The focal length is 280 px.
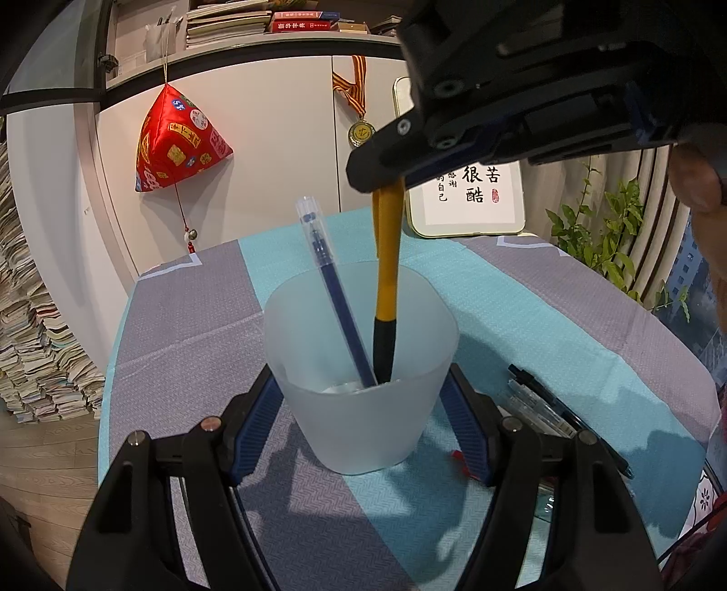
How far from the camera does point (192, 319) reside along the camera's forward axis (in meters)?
0.239

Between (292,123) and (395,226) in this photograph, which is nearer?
(395,226)

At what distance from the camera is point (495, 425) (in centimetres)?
7.4

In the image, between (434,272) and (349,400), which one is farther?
(434,272)

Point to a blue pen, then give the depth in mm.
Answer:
[334, 291], 117 mm

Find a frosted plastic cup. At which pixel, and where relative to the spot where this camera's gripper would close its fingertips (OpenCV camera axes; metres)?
(359, 432), offset (-0.002, 0.016, -0.034)

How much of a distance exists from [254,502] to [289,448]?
4.2 cm

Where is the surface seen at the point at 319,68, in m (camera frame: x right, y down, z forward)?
(-0.096, -0.476, 0.434)

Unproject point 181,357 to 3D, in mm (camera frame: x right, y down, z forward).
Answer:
(-160, 53, 200)

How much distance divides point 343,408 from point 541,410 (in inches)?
5.98

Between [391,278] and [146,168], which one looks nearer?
[391,278]

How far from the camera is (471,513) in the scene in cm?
10.9

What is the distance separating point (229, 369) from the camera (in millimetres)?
194

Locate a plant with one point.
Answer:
(605,246)

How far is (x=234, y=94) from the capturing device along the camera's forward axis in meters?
0.394

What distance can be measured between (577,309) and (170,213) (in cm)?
70.7

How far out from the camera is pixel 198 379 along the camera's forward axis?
18.3 cm

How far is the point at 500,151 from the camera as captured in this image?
8.4 centimetres

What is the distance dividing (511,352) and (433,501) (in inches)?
5.35

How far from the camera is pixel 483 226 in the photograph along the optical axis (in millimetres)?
363

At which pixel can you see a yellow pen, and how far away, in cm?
[386,264], 11.2 cm
